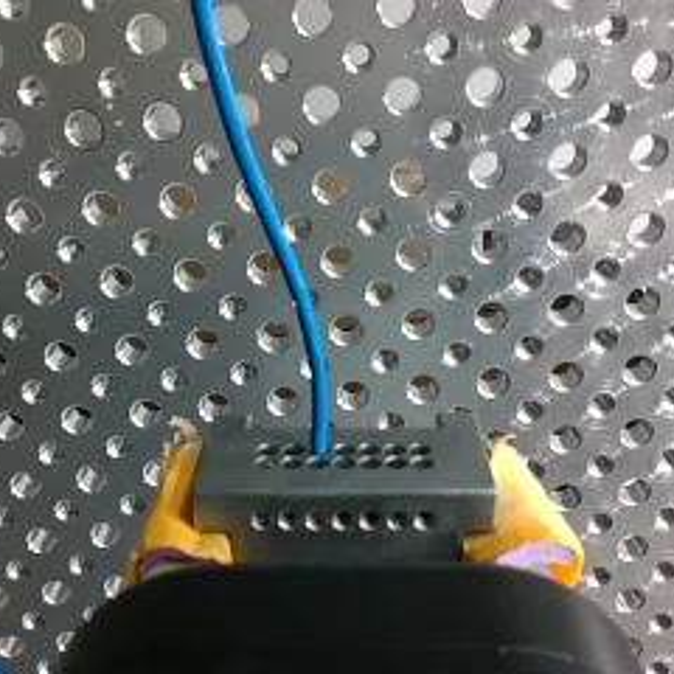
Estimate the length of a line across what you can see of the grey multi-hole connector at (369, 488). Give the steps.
True size ~ 4.3 cm
Opposite edges: (194, 491), (492, 487)
Size in pixels = sqrt((492 - 194)**2 + (491 - 487)**2) = 298 px
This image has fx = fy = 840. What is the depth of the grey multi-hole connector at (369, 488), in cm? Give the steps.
Distance from the camera = focal length * true size / size in pixels = 840 * 4.3 / 298 = 12.1 cm
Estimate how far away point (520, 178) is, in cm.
21.7
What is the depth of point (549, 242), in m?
0.224
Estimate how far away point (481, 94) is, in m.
0.210
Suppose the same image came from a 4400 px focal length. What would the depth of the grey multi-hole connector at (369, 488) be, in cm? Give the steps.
Distance from the camera = focal length * true size / size in pixels = 4400 * 4.3 / 298 = 63.5 cm
